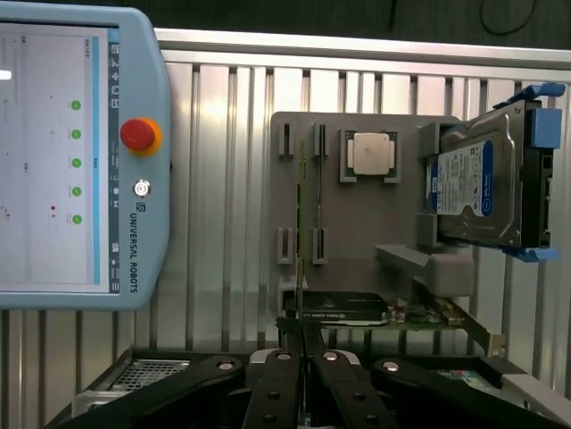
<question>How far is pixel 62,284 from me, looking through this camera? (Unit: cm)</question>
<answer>35.2 centimetres</answer>
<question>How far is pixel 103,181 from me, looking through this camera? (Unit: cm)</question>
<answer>34.5 centimetres</answer>
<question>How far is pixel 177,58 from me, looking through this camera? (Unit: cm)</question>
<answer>37.5 centimetres</answer>
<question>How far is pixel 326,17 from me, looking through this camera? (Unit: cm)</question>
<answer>122.9 centimetres</answer>
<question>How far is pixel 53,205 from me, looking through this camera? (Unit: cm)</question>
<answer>34.6 centimetres</answer>
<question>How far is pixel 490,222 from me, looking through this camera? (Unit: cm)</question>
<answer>26.7 centimetres</answer>
